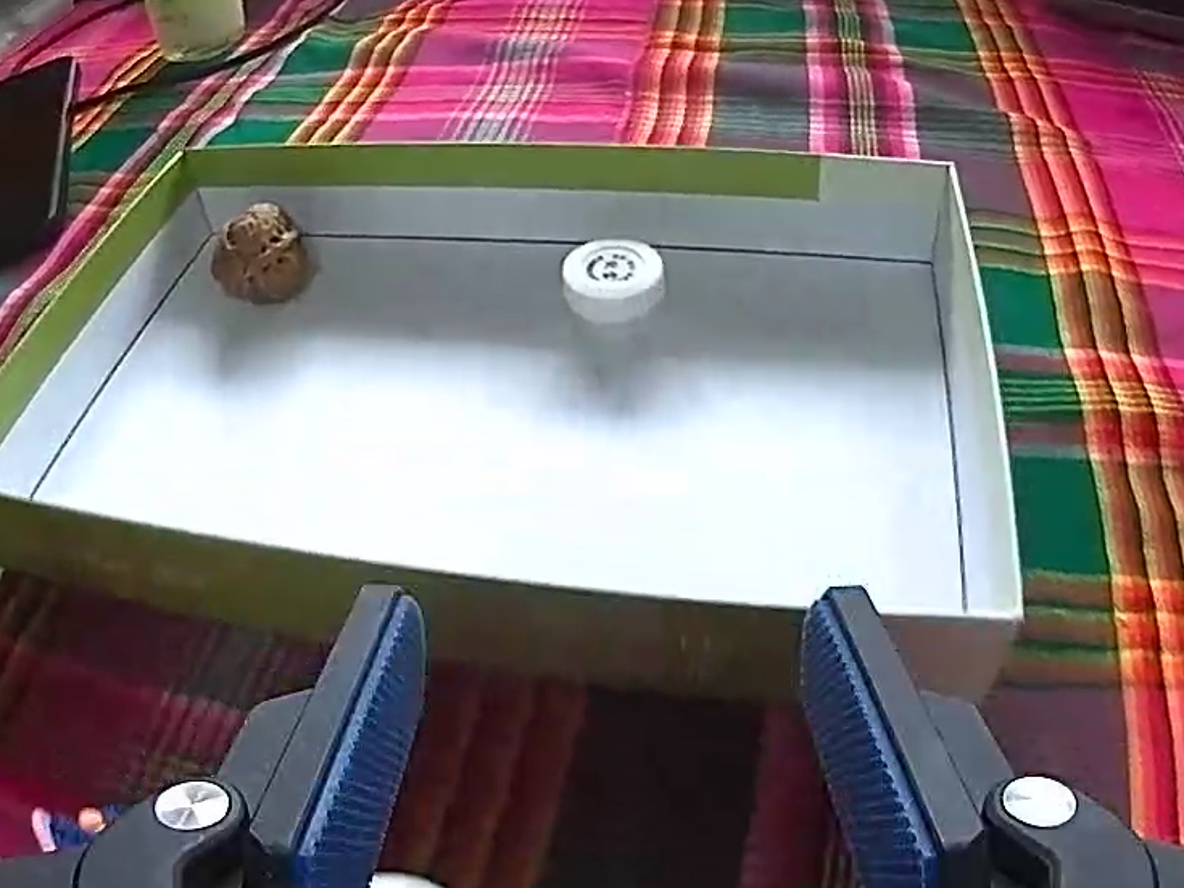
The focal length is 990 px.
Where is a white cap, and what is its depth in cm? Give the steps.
Location: (612, 279)
Edges: (562, 289), (664, 278)
Apparent size = √((664 - 562)² + (289 - 278)²) = 103 px
Physical size ≈ 2.7 cm
Depth = focal length × physical size / apparent size = 990 × 2.7 / 103 = 26.0 cm
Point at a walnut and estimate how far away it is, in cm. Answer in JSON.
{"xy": [261, 252], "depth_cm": 27.7}
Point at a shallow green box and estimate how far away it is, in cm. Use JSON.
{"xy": [983, 413], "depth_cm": 20.5}
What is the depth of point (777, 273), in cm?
28.3
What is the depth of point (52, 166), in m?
0.356
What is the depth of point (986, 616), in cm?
15.8
